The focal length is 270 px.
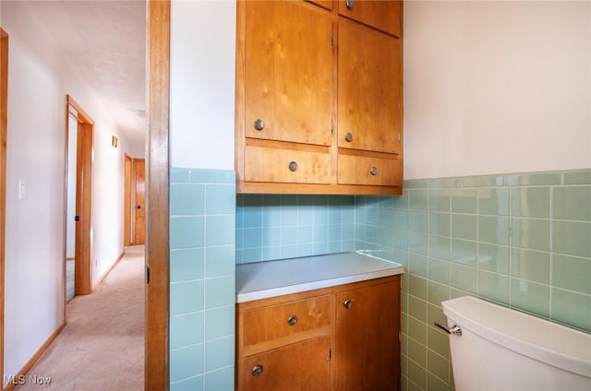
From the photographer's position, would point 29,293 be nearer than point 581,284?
No

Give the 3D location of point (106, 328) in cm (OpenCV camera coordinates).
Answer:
(-165, 117, 233)

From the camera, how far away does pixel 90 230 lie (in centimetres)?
305

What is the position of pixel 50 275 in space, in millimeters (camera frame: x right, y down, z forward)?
(-1968, 641, 2139)

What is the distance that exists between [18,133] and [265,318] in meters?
1.97

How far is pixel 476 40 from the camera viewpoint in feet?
3.73

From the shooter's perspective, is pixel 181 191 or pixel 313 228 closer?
pixel 181 191

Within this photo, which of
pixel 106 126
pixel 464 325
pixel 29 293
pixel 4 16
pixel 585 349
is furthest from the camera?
pixel 106 126

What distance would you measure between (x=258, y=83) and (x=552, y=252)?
1237 mm

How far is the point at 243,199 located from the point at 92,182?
2.60m

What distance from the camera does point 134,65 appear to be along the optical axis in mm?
2555

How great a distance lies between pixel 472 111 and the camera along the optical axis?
115 cm

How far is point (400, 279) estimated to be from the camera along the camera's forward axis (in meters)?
1.45

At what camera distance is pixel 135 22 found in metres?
1.92

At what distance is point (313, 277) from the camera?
4.07 ft

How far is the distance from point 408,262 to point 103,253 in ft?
13.3

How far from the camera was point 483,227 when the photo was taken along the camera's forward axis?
1.10 m

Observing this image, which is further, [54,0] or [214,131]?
[54,0]

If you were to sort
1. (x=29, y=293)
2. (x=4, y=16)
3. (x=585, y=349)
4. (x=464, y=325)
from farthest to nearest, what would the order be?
(x=29, y=293) → (x=4, y=16) → (x=464, y=325) → (x=585, y=349)

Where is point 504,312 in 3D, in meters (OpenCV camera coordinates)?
(0.77, 0.43, 0.98)

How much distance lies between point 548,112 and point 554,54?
0.63 feet

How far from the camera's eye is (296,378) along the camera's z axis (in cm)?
115

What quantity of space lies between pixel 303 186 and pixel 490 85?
0.88m
